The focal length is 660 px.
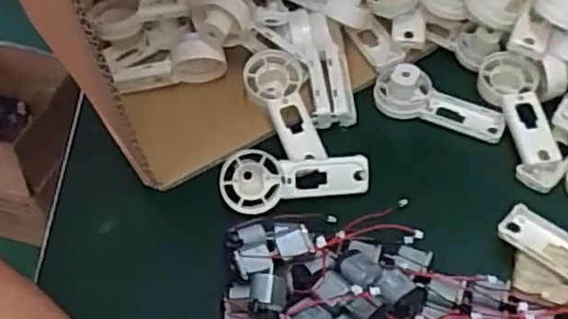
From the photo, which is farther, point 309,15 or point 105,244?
point 309,15

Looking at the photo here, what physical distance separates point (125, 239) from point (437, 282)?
0.631 ft

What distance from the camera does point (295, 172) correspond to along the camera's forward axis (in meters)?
0.414

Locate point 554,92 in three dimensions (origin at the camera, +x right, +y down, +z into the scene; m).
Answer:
(0.190, -0.047, 0.465)

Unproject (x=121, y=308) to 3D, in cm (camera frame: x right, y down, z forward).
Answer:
(-9.3, 8.6, 38.2)

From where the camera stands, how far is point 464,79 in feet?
1.620

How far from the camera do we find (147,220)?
0.425m

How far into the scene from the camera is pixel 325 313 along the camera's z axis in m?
0.340

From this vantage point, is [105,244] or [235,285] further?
[105,244]

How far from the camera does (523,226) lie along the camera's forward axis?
39.1cm

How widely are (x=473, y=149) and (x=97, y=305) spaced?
26.5cm

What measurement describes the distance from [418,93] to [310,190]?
11.9 cm

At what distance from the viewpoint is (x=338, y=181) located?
420 millimetres

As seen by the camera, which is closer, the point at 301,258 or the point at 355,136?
the point at 301,258

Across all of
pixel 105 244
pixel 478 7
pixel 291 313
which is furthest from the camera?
pixel 478 7

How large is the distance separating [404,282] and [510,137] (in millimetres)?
152

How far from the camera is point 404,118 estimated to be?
1.549 ft

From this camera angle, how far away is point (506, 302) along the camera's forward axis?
363mm

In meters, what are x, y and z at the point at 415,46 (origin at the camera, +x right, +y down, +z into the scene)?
(0.095, -0.082, 0.484)

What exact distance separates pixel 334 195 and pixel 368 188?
2.4cm

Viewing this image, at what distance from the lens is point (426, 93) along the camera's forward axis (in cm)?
47.3

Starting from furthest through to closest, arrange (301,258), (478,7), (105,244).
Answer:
(478,7)
(105,244)
(301,258)

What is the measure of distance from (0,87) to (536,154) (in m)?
1.156
